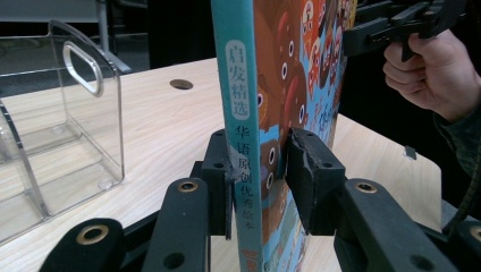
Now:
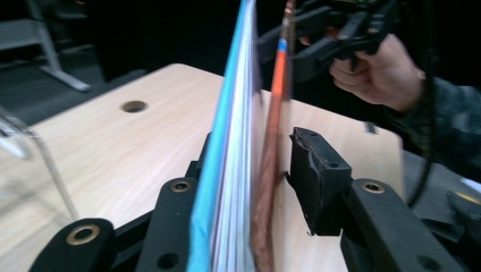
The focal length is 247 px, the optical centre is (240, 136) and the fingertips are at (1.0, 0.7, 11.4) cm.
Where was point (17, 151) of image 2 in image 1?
[88, 85]
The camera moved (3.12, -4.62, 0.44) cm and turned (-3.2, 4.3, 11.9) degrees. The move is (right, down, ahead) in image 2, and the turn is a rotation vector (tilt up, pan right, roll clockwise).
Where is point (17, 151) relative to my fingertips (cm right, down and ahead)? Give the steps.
In image 1: (88, 85)
Lens distortion: small
Without the rotation = (88, 85) rotated by (3.2, -4.3, -11.9) degrees = (50, 104)
Disparity in y = 104 - 151 = -47 px
Pixels from centre = 104 - 136 = -32 px
Depth = (focal length * move down - pixels from centre * move ahead) / disparity = (247 * (-4.62) - (-32) * 0.44) / (-47) = (-1141.14 - (-14.08)) / (-47) = -1127.06 / (-47) = 24.0 cm
Right of the camera ~ -21.9 cm
Down from the camera ~ 1.5 cm
From the fingertips = (right, down, depth) - fingertips = (-21.9, 1.5, 24.0) - (1.0, 0.7, 11.4) = (-22.9, 0.8, 12.6) cm
Between the fingers? no
